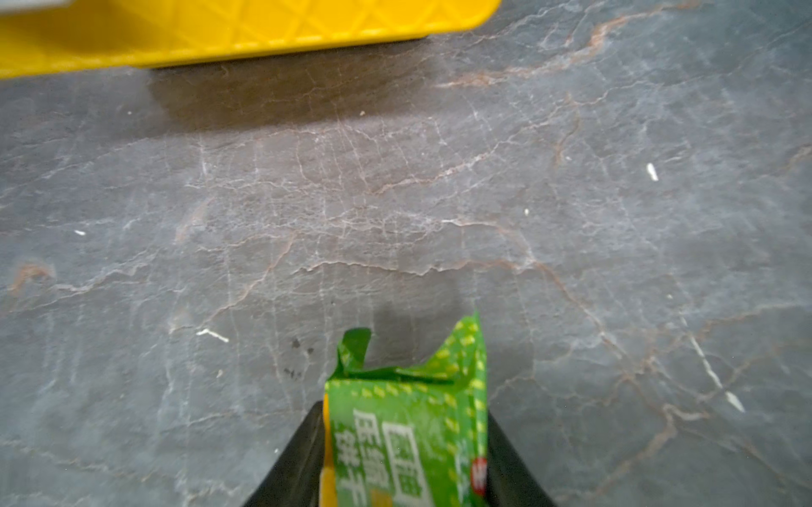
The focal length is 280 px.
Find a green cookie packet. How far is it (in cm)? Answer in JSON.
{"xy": [404, 418], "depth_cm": 6.4}
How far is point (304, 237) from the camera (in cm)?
13.0
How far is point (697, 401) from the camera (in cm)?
9.9
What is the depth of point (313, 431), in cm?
7.7
